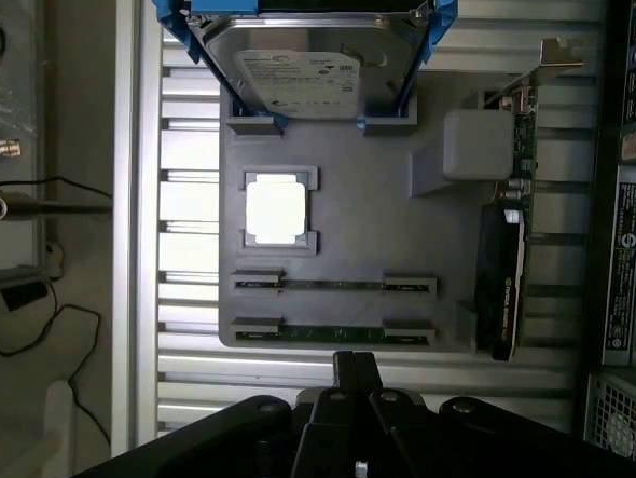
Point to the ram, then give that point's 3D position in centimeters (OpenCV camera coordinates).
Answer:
(333, 333), at (1.2, 7.0, 31.6)

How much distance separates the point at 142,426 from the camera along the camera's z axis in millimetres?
338

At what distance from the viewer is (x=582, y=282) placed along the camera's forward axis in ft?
1.032

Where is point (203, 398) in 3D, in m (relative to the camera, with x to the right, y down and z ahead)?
(-0.091, 0.127, 0.336)

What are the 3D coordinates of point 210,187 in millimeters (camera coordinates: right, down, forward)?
(-82, -40, 327)

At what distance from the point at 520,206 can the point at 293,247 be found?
15.1 cm

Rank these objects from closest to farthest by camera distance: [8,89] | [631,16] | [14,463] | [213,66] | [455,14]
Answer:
[455,14], [213,66], [631,16], [8,89], [14,463]

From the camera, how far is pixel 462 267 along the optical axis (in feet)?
1.018

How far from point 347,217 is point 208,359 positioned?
0.156 metres

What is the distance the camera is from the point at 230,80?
239mm

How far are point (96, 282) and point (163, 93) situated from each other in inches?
41.07

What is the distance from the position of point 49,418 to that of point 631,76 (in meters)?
1.499

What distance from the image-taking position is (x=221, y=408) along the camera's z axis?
335mm

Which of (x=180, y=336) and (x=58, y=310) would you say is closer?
(x=180, y=336)

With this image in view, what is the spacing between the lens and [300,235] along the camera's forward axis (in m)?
0.306

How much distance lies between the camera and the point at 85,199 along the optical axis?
1.173 metres

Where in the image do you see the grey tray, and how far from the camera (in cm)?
(355, 206), 31.4 cm

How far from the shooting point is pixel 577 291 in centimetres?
31.5

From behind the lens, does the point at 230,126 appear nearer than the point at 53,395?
Yes
